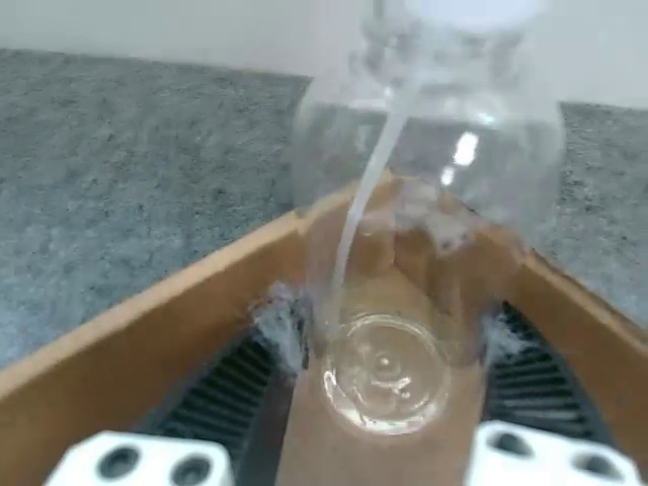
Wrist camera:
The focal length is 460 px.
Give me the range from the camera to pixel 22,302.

About 156 mm.

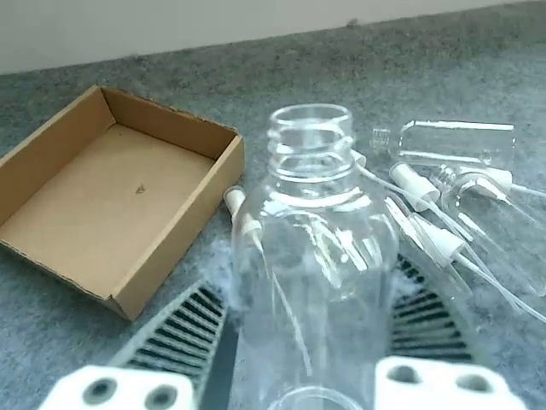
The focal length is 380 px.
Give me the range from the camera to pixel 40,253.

About 288 mm.

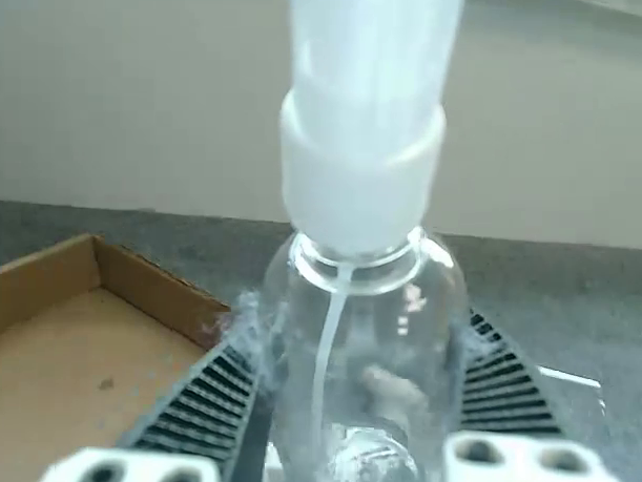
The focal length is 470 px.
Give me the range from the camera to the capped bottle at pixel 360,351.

About 104 mm.

